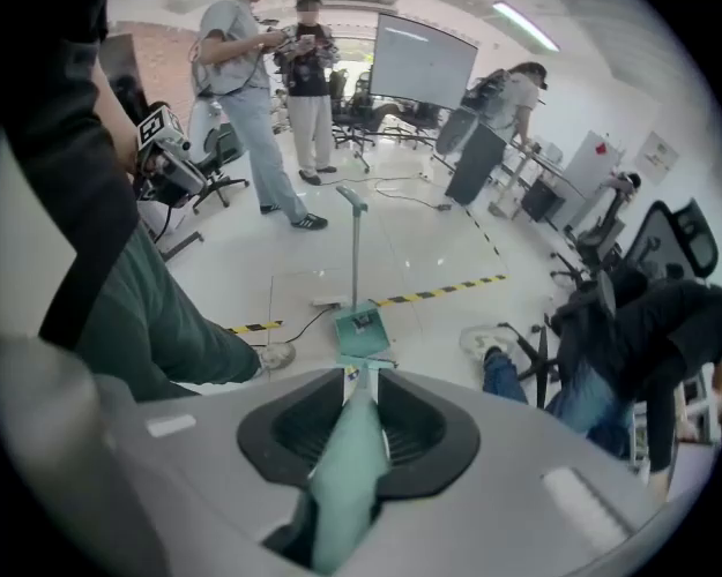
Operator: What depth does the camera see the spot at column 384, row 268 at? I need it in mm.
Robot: Maybe 1108 millimeters.
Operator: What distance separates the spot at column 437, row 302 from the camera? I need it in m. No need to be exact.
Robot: Depth: 1.00 meters.
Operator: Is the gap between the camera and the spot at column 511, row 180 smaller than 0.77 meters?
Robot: no
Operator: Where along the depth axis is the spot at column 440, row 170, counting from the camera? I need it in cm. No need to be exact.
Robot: Close to 211 centimeters.
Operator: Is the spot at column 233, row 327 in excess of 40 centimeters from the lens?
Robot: yes
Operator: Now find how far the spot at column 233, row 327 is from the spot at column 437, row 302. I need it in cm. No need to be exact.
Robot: It comes to 120 centimeters.
